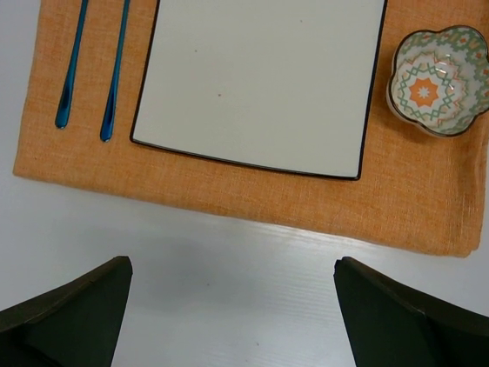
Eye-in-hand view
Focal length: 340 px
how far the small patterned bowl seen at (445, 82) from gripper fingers 12.1 in
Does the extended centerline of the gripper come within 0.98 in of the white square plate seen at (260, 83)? no
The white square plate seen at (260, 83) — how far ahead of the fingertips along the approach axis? 8.9 in
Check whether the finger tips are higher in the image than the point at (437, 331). yes
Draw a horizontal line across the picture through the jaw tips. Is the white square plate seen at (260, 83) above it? yes
